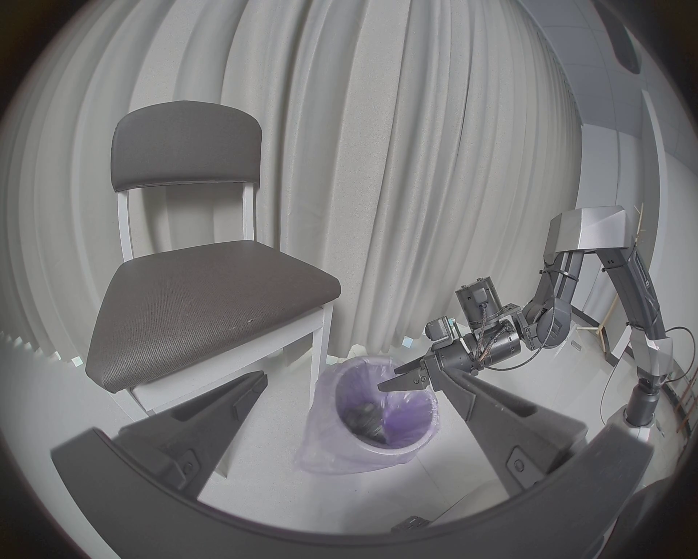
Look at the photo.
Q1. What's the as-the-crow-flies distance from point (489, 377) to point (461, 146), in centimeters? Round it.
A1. 100 cm

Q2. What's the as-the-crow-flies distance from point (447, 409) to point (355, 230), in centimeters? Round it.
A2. 70 cm

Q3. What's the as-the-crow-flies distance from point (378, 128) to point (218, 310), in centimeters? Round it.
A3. 53 cm

